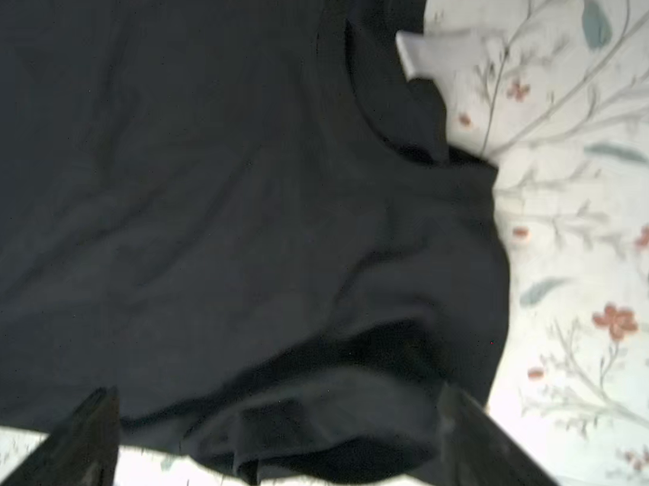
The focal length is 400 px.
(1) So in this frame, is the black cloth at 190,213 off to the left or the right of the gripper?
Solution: left
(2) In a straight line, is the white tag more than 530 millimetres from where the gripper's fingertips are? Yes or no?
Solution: no
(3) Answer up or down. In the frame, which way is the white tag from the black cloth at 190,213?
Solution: up
